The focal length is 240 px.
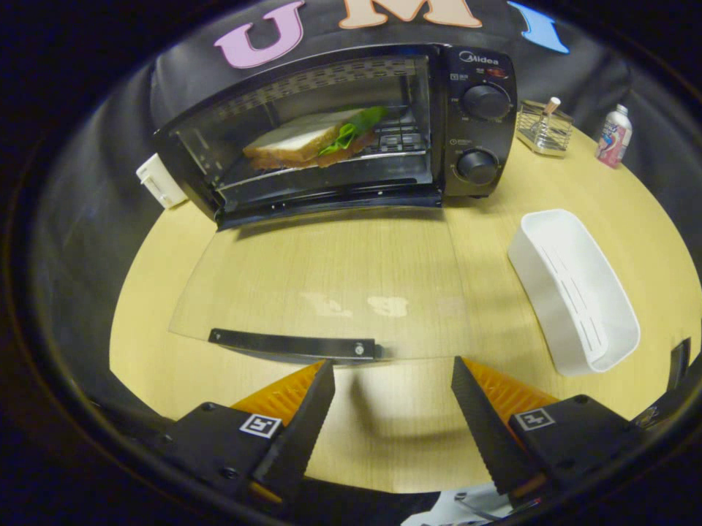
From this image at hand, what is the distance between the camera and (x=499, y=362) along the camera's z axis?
0.14 metres

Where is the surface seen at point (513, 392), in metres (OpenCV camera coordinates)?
(0.073, 0.070, 0.077)

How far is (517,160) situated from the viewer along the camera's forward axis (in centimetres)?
27.4

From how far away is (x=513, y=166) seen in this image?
0.27 meters

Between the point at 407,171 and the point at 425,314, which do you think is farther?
the point at 407,171

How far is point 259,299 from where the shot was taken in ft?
0.72

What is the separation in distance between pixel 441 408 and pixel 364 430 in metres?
0.06

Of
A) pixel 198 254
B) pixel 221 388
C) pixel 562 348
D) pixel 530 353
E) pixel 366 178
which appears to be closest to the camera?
pixel 562 348

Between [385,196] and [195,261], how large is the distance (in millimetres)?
265

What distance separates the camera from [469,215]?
22.6cm

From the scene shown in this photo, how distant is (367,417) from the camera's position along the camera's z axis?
0.456ft

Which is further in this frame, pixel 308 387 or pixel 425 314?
pixel 425 314

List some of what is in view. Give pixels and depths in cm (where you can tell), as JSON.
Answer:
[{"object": "empty white tray", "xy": [571, 292]}, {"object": "white block", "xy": [160, 180]}, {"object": "sandwich", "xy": [315, 139], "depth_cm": 17.6}, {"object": "wire holder", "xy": [544, 128]}, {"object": "small bottle", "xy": [613, 136]}, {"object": "black handle", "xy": [293, 343], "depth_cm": 16.3}]

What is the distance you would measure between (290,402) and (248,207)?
0.816 ft

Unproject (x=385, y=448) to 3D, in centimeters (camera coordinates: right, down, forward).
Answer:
(1.6, 15.2, 12.1)

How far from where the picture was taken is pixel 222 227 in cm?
27.4

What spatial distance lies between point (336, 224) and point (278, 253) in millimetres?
70

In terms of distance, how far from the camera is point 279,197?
0.851 ft
